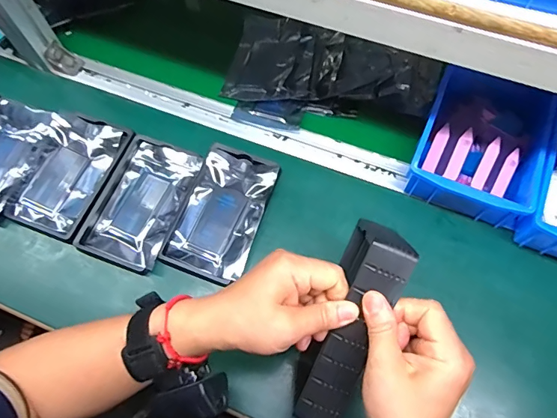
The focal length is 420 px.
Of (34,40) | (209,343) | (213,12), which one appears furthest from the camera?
(213,12)

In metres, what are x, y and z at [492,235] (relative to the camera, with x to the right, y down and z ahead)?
(0.246, 0.031, 0.482)

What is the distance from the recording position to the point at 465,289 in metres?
0.48

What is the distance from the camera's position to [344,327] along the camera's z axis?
31.4cm

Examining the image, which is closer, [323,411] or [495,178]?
[323,411]

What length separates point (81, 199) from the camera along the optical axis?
512 mm

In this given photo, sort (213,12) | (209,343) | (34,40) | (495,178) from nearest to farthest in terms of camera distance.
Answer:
(209,343) < (495,178) < (34,40) < (213,12)

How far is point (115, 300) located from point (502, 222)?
444mm

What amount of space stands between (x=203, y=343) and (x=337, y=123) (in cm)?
35.6

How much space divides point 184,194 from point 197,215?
3.0 centimetres

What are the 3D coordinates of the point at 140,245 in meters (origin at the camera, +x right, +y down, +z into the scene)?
(-0.157, 0.041, 0.478)

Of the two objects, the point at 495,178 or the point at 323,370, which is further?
the point at 495,178

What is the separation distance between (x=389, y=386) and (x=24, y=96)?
0.64 m

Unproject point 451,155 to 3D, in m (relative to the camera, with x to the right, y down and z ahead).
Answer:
(0.201, -0.062, 0.489)

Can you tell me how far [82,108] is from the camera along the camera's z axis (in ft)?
2.02

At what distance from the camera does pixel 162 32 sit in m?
0.73

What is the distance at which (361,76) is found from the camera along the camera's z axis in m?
0.56

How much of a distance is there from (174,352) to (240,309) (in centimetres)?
6.3

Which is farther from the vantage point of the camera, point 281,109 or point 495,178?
point 281,109

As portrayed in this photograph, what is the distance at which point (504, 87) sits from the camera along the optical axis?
1.694 feet

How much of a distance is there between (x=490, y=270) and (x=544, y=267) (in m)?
0.06

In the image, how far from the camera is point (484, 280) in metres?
0.47

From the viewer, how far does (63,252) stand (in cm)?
48.5
